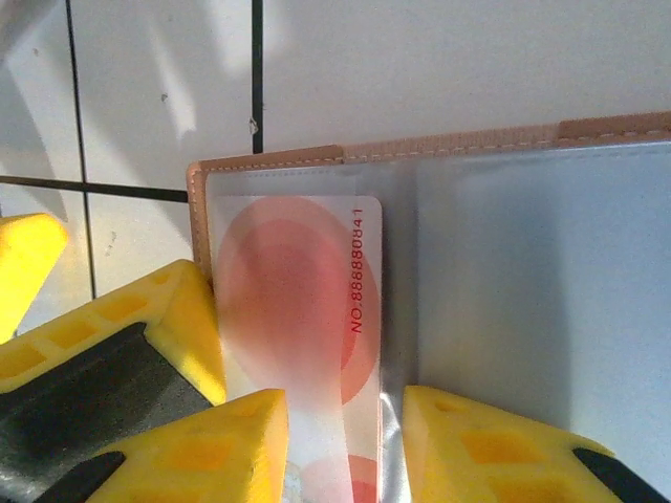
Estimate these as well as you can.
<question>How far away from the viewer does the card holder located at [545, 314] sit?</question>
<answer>I'd estimate 7.0 cm.</answer>
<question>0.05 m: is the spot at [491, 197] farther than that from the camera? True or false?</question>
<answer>true</answer>
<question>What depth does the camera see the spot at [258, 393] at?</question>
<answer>8.6 cm, roughly.</answer>
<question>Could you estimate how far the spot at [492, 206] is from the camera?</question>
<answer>Close to 7.2 cm.</answer>
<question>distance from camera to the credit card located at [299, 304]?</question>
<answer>About 9.8 cm.</answer>
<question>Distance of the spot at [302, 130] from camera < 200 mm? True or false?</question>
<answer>true</answer>
